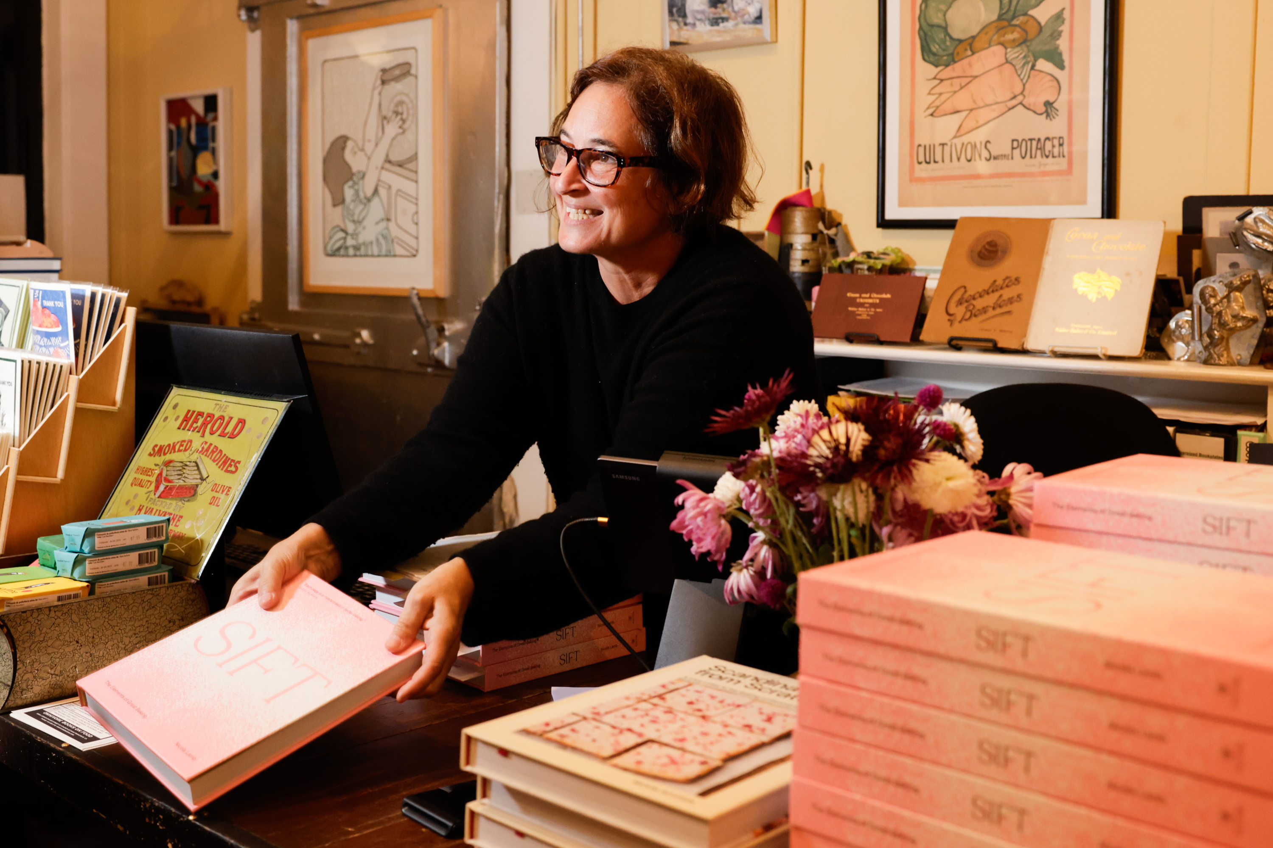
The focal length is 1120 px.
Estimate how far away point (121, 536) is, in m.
1.411
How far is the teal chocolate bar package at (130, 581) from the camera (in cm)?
140.6
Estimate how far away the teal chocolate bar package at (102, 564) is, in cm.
139.7
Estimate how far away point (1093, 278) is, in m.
2.389
